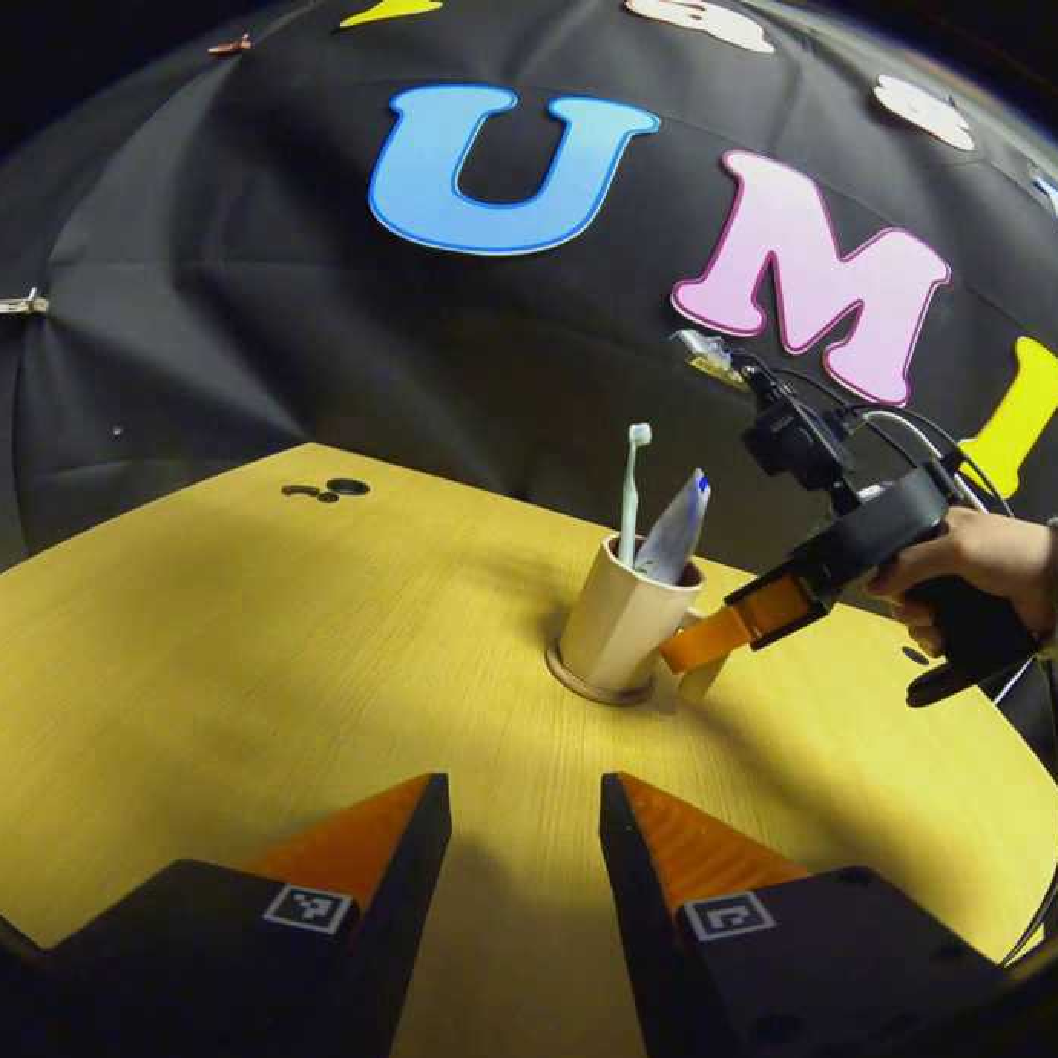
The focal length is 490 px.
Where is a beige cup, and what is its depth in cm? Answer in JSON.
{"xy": [629, 611], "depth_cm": 32.3}
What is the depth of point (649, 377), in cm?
55.3
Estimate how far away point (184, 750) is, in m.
0.186
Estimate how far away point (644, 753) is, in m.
0.298
